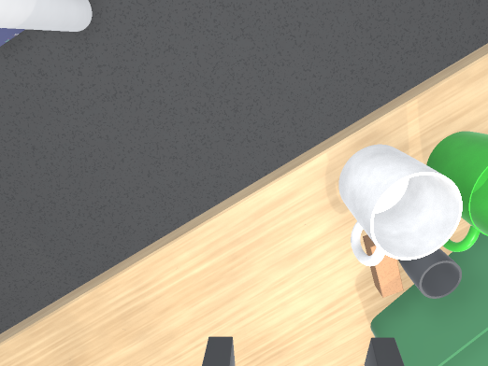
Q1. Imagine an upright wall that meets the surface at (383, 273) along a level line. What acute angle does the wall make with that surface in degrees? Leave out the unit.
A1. 89

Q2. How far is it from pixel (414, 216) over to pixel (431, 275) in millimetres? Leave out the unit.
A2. 89

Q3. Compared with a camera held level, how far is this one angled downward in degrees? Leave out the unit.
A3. 70

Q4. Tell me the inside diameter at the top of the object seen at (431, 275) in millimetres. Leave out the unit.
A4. 42

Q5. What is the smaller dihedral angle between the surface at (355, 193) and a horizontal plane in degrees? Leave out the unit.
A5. 89

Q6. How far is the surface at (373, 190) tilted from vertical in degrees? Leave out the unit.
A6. 0

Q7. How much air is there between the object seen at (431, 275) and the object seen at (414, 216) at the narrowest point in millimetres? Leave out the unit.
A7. 40

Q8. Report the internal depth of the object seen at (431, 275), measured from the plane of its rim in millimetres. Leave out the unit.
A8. 64

